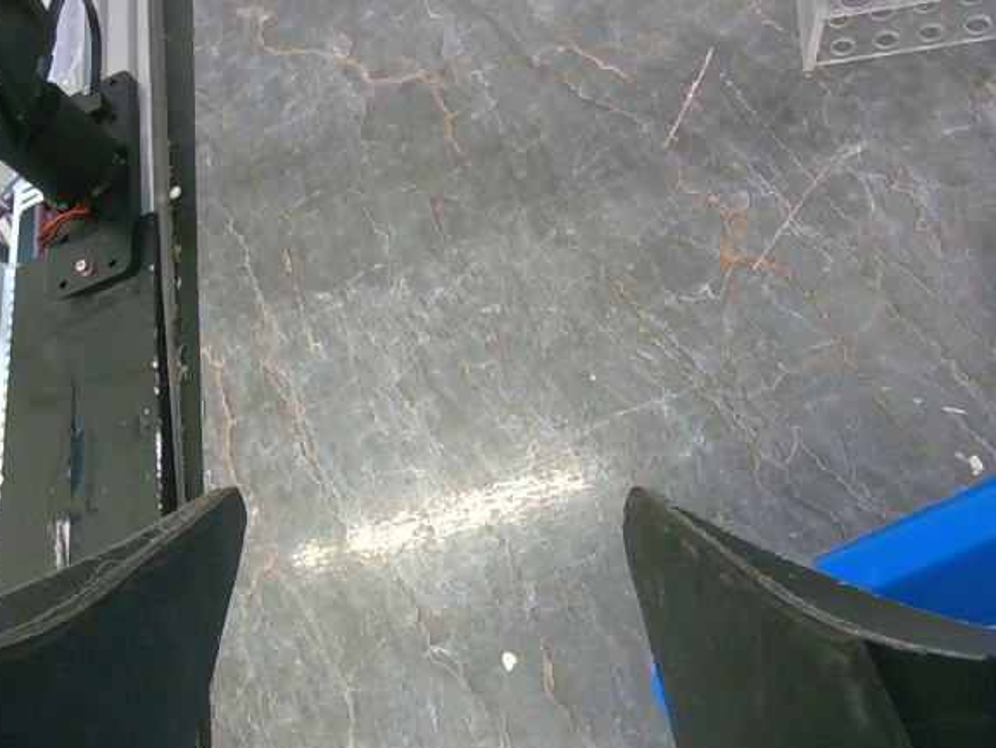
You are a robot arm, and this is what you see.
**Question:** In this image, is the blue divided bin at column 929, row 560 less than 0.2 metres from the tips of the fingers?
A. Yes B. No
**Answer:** A. Yes

